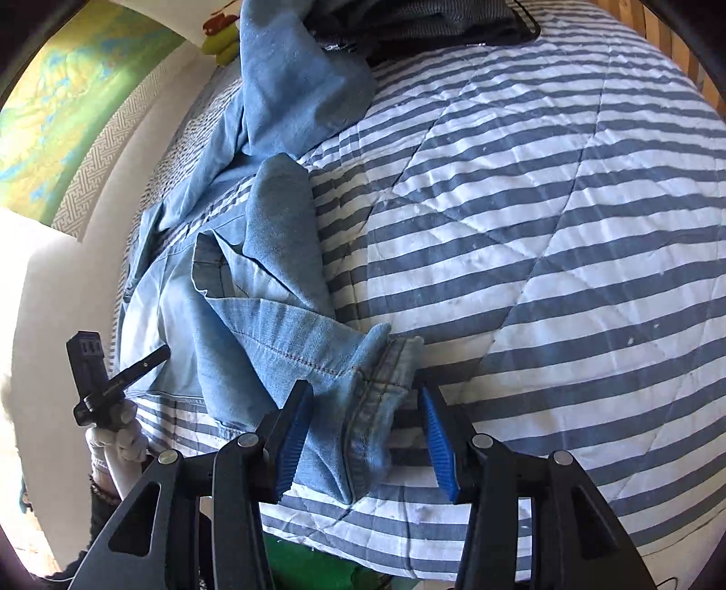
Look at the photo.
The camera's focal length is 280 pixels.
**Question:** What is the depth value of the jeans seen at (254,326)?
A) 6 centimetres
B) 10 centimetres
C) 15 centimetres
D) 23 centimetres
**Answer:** C) 15 centimetres

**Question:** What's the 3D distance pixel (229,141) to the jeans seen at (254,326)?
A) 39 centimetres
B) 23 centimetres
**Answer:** B) 23 centimetres

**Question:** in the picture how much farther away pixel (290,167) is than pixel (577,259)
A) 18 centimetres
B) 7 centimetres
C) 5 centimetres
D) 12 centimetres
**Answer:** B) 7 centimetres

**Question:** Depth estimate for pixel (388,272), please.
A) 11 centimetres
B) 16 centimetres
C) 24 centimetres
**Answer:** B) 16 centimetres

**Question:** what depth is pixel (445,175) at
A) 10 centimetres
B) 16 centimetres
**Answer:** B) 16 centimetres

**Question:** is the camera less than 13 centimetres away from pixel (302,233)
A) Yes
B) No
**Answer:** B) No

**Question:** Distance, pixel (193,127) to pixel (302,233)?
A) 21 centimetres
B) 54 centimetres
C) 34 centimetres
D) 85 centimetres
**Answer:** D) 85 centimetres

